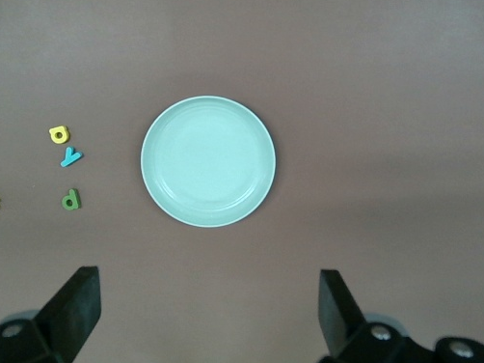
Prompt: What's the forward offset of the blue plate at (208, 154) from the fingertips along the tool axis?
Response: 16.0 in

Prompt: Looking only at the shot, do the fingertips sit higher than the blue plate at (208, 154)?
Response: no

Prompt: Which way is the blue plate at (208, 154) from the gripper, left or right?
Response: left

